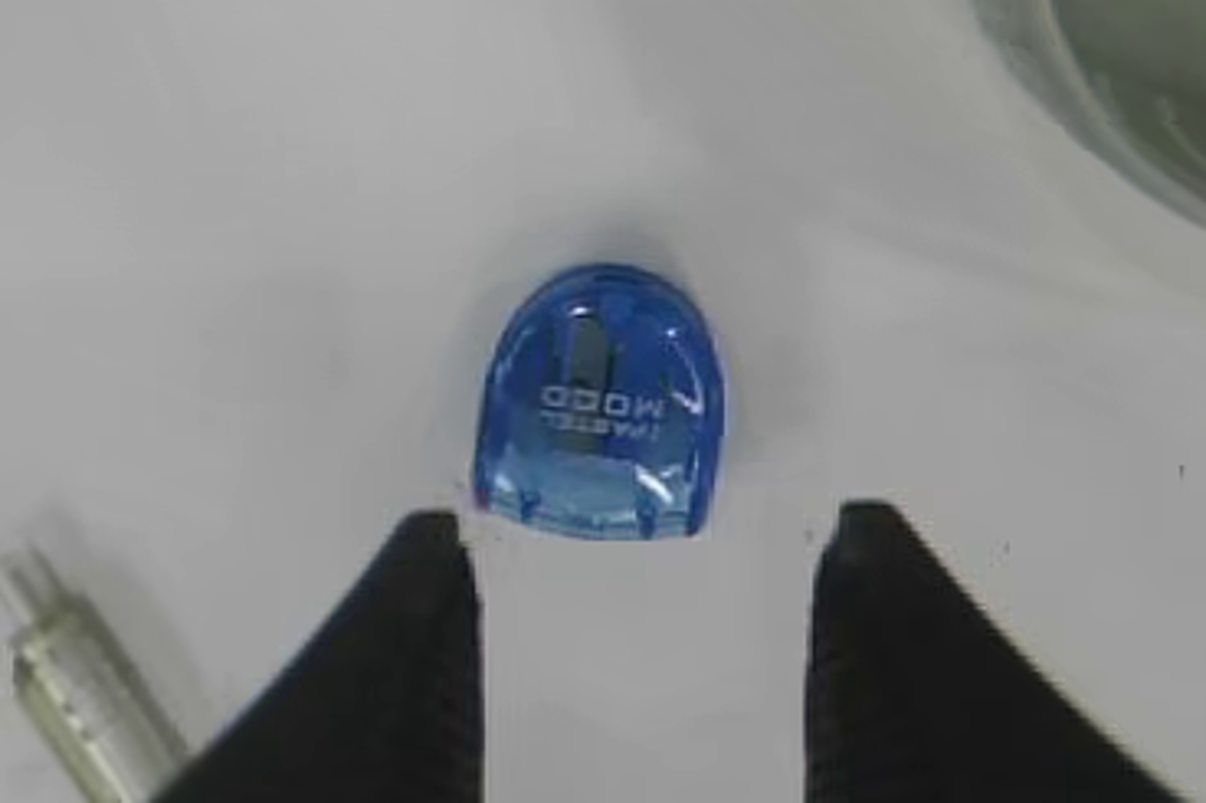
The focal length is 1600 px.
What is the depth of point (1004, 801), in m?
0.079
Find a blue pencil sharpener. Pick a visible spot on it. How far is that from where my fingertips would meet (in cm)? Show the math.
Where the fingertips would meet: at (636, 554), depth ≈ 12.1 cm
Blue pencil sharpener: at (604, 385), depth ≈ 23.7 cm
Forward = object depth − fingertip depth = 23.7 − 12.1 = 11.6 cm
Right of the fingertips ≈ -0.6 cm
Down from the fingertips ≈ -0.1 cm
Straight-line distance = √(forward² + right² + down²) = √(11.6² + (-0.6)² + (-0.1)²) = 11.6 cm
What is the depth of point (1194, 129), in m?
0.229
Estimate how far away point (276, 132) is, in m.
0.247
